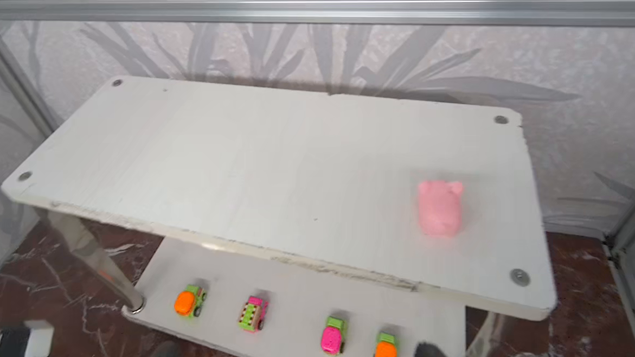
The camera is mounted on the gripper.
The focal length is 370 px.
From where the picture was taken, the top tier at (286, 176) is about 34.2 cm away.
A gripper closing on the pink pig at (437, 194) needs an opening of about 3.0 cm.
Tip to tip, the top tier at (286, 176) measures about 49.6 cm.
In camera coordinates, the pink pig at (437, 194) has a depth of 27.6 cm.
